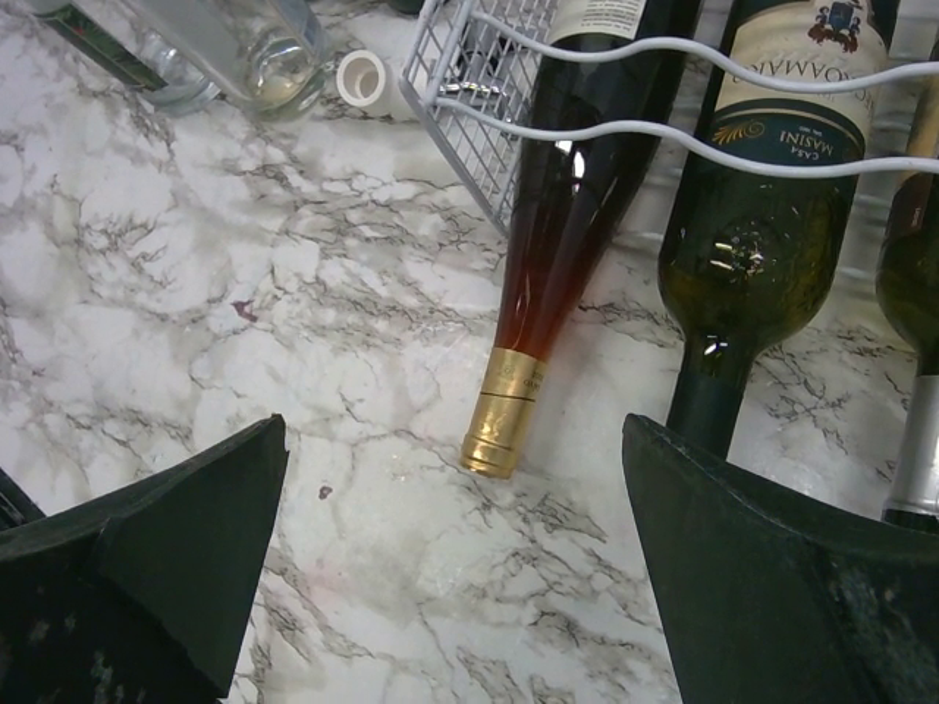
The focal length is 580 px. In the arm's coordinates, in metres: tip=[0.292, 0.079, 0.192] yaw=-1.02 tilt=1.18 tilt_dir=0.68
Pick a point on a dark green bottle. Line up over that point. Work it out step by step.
Dark green bottle: pixel (748, 257)
Going straight down, the gripper lands at: (564, 480)
Gap right in the picture: about 0.094 m
Gap up in the picture: about 0.083 m
Picture right, in the arm's axes = (cos(yaw), sin(yaw)) = (cos(-1.02), sin(-1.02)) = (0.523, -0.852)
Picture up, in the arm's axes = (-sin(yaw), cos(yaw)) = (0.852, 0.523)
Move = gap right * picture right + gap up * picture up = 0.094 * (0.523, -0.852) + 0.083 * (0.852, 0.523) = (0.120, -0.037) m
New position = tip + move = (0.292, 0.079) + (0.120, -0.037) = (0.412, 0.042) m
Distance to move = sqrt(0.120^2 + (-0.037)^2) = 0.126 m
Lined up before moving (within 0.02 m)? 0.126 >= 0.02, so no
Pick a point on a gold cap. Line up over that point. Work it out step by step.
Gold cap: pixel (514, 377)
Going straight down, the gripper lands at: (564, 480)
Gap right in the picture: about -0.015 m
Gap up in the picture: about 0.047 m
Picture right, in the arm's axes = (cos(yaw), sin(yaw)) = (cos(-1.02), sin(-1.02)) = (0.523, -0.852)
Picture up, in the arm's axes = (-sin(yaw), cos(yaw)) = (0.852, 0.523)
Move = gap right * picture right + gap up * picture up = -0.015 * (0.523, -0.852) + 0.047 * (0.852, 0.523) = (0.032, 0.037) m
New position = tip + move = (0.292, 0.079) + (0.032, 0.037) = (0.324, 0.116) m
Distance to move = sqrt(0.032^2 + 0.037^2) = 0.049 m
Lined up before moving (within 0.02 m)? 0.049 >= 0.02, so no
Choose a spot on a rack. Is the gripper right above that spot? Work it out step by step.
Rack: pixel (467, 77)
Going straight down, the gripper lands at: (564, 480)
Gap right in the picture: about -0.044 m
Gap up in the picture: about 0.252 m
Picture right, in the arm's axes = (cos(yaw), sin(yaw)) = (cos(-1.02), sin(-1.02)) = (0.523, -0.852)
Picture up, in the arm's axes = (-sin(yaw), cos(yaw)) = (0.852, 0.523)
Move = gap right * picture right + gap up * picture up = -0.044 * (0.523, -0.852) + 0.252 * (0.852, 0.523) = (0.192, 0.169) m
New position = tip + move = (0.292, 0.079) + (0.192, 0.169) = (0.484, 0.248) m
Distance to move = sqrt(0.192^2 + 0.169^2) = 0.256 m
Lined up (within 0.02 m)? 0.256 >= 0.02, so no
